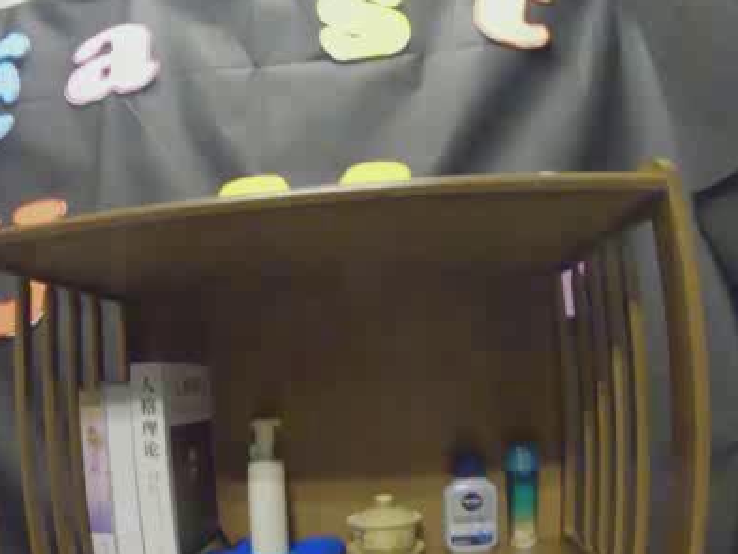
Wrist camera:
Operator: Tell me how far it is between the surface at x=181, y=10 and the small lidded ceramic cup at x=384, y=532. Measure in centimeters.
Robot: 140.0 cm
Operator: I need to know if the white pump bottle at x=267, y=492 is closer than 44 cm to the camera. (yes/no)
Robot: no
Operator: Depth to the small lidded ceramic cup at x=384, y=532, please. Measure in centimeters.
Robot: 63.7 cm
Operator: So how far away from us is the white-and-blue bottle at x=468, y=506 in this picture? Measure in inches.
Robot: 26.0 in
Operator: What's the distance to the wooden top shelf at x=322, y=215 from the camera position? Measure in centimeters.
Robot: 43.8 cm
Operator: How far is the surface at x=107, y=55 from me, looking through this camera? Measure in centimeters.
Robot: 129.9 cm
